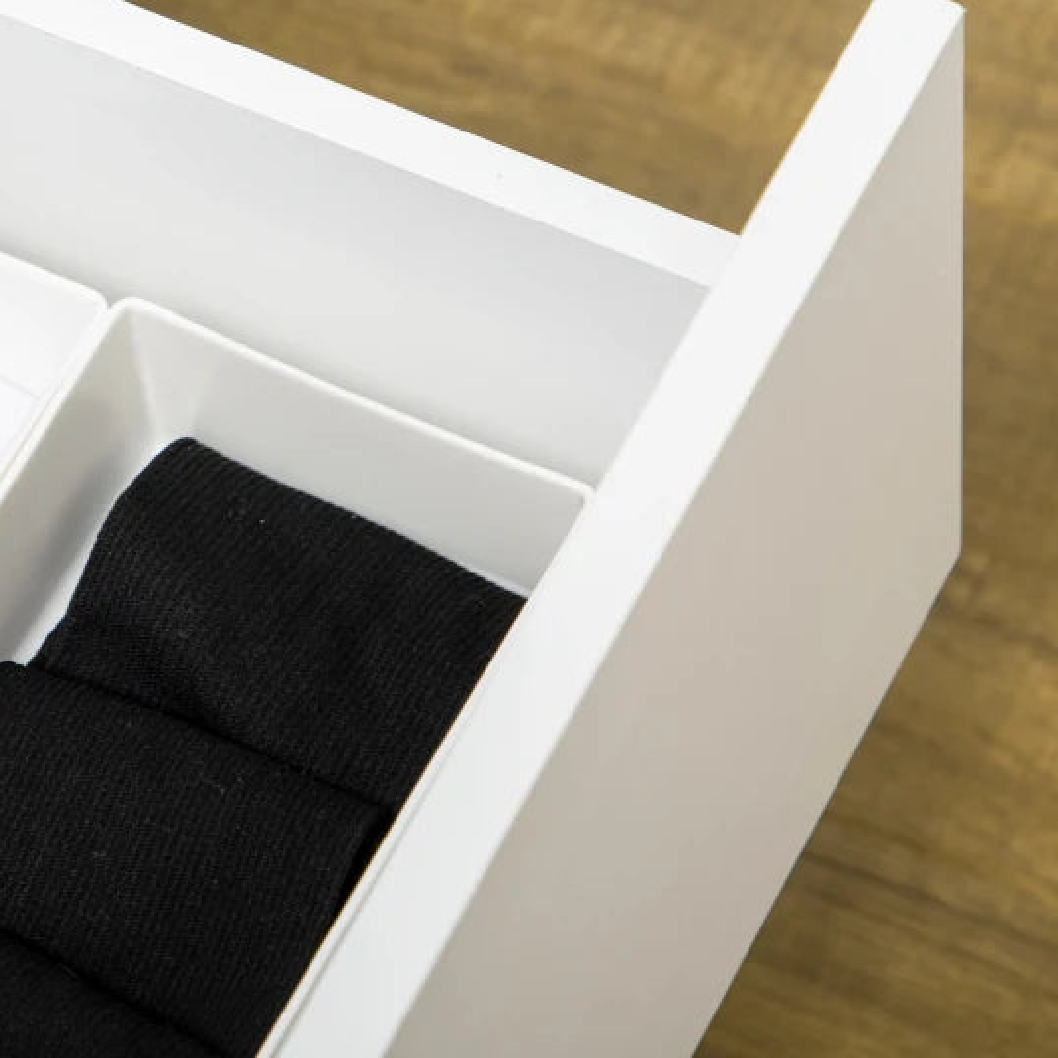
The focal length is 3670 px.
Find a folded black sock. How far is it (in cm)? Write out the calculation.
Pixel: (277, 621)
Opposite edges: (91, 558), (471, 685)
Span in the image = sqrt((471 - 91)**2 + (685 - 558)**2) = 401 px
Real span ~ 8.2 cm
Depth = focal length * real span / span in the image = 3670 * 8.2 / 401 = 75.0 cm
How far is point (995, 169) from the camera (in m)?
0.93
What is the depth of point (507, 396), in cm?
77.2
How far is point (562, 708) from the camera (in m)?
0.60
